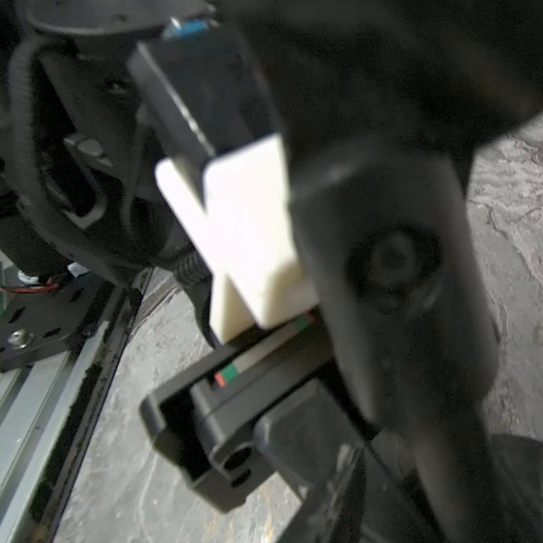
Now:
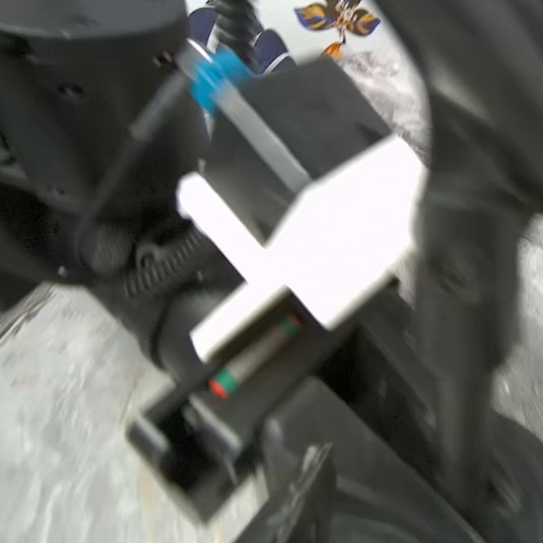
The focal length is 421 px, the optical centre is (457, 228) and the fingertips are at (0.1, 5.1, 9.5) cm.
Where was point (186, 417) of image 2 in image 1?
[192, 403]
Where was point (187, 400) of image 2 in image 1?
[191, 391]
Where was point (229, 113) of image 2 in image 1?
[140, 82]
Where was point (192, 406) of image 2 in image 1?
[192, 392]
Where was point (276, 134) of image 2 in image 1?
[183, 101]
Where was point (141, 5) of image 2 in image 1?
[185, 1]
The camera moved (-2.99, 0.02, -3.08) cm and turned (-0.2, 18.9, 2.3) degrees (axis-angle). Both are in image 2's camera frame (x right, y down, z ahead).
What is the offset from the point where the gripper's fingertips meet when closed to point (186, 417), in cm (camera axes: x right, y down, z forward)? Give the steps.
Same point in image 1: (192, 403)
Lens distortion: small
With the camera's turn undone = (192, 403) rotated by (0.2, -18.9, -2.3) degrees = (-52, 478)
Parallax in x = -52 - 186 = -238 px
Pixels from centre = -52 - 457 = -509 px
Depth = (focal length × move right - pixels from centre × move ahead) / parallax = (421 × (-2.99) - (-509) × (-3.08)) / (-238) = (-1258.79 - 1567.72) / (-238) = -2826.51 / (-238) = 11.9 cm
Right of the camera ≈ -7.7 cm
Down from the camera ≈ 5.0 cm
From the fingertips = (right, down, depth) - fingertips = (-7.7, 5.0, 11.9) - (0.1, 5.1, 9.5) = (-7.8, -0.1, 2.4) cm
Between the fingers? no
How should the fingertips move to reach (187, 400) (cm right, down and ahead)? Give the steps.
Same point in image 1: (191, 391)
Lens distortion: small
With the camera's turn undone = (191, 391) rotated by (0.2, -18.9, -2.3) degrees = (-55, 463)
Parallax in x = -55 - 187 = -242 px
Pixels from centre = -55 - 457 = -512 px
Depth = (focal length × move right - pixels from centre × move ahead) / parallax = (421 × (-2.99) - (-512) × (-3.08)) / (-242) = (-1258.79 - 1576.96) / (-242) = -2835.75 / (-242) = 11.7 cm
Right of the camera ≈ -7.5 cm
Down from the camera ≈ 4.5 cm
From the fingertips = (right, down, depth) - fingertips = (-7.5, 4.5, 11.7) - (0.1, 5.1, 9.5) = (-7.6, -0.6, 2.2) cm
Between the fingers? no
